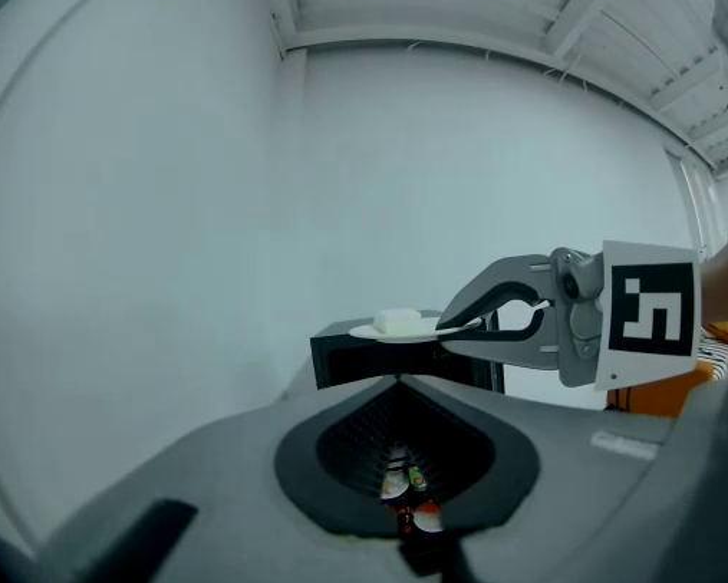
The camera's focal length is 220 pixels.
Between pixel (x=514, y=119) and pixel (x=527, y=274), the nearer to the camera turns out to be pixel (x=527, y=274).
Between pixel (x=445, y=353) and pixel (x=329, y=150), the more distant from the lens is pixel (x=329, y=150).
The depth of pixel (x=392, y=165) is 0.904 m.
